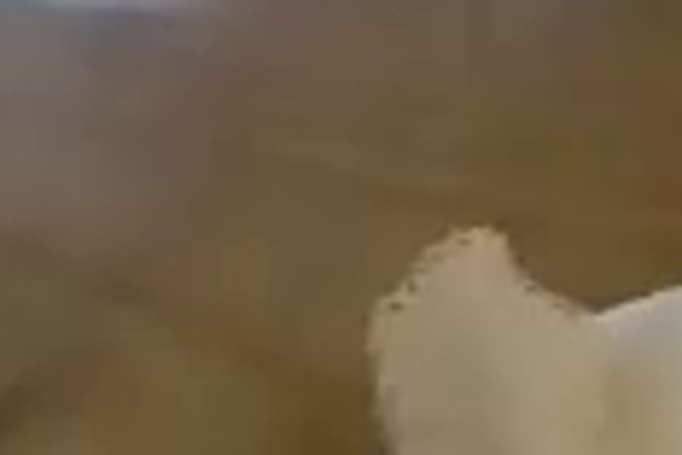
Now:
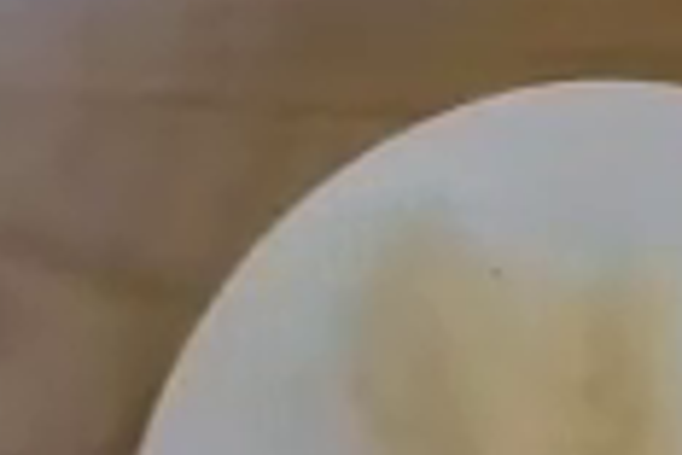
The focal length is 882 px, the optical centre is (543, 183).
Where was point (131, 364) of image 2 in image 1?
out of view
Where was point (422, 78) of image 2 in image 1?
[669, 218]
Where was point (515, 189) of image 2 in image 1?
out of view
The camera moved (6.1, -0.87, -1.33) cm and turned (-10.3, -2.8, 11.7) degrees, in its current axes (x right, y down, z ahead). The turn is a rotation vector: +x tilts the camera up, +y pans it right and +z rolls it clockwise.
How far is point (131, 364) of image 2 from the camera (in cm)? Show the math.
Same point in image 1: out of view, so can't triangulate
Estimated depth ≈ 19.2 cm
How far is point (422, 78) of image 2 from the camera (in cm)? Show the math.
Same point in image 1: (669, 218)
Lens distortion: small
Without the rotation = (669, 218) rotated by (10.3, 2.8, -11.7) degrees = (703, 28)
Parallax in x = 703 - 422 = 281 px
Pixels from centre = 703 - 543 = 160 px
Depth = (focal length × move right - pixels from centre × move ahead) / parallax = (882 × 6.1 - 160 × (-1.33)) / 281 = (5380.2 - (-212.8)) / 281 = 5593 / 281 = 19.9 cm
